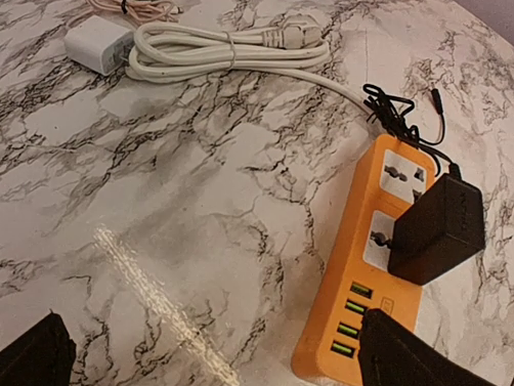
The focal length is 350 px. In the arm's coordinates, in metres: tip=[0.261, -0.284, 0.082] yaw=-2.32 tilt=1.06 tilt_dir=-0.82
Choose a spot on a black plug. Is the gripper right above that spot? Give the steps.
Black plug: pixel (440, 231)
Where the gripper would land: (196, 352)
Gap right in the picture ≈ 0.098 m
Gap up in the picture ≈ 0.034 m
Picture right, in the arm's axes = (cos(yaw), sin(yaw)) = (cos(-2.32), sin(-2.32)) = (-0.681, -0.732)
Picture up, in the arm's axes = (-sin(yaw), cos(yaw)) = (0.732, -0.681)
Move = gap right · picture right + gap up · picture up = 0.098 · (-0.681, -0.732) + 0.034 · (0.732, -0.681) = (-0.042, -0.095) m
New position = tip + move = (0.261, -0.284) + (-0.042, -0.095) = (0.219, -0.379) m
Distance to move = √((-0.042)² + (-0.095)²) = 0.104 m
Lined up (within 0.02 m)? 0.104 ≥ 0.02, so no
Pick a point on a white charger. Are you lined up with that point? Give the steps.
White charger: pixel (98, 44)
Where the gripper would land: (196, 352)
Gap right in the picture ≈ -0.078 m
Gap up in the picture ≈ 0.202 m
Picture right, in the arm's axes = (cos(yaw), sin(yaw)) = (cos(-2.32), sin(-2.32)) = (-0.681, -0.732)
Picture up, in the arm's axes = (-sin(yaw), cos(yaw)) = (0.732, -0.681)
Move = gap right · picture right + gap up · picture up = -0.078 · (-0.681, -0.732) + 0.202 · (0.732, -0.681) = (0.201, -0.080) m
New position = tip + move = (0.261, -0.284) + (0.201, -0.080) = (0.462, -0.364) m
Distance to move = √(0.201² + (-0.080)²) = 0.216 m
Lined up (within 0.02 m)? 0.216 ≥ 0.02, so no
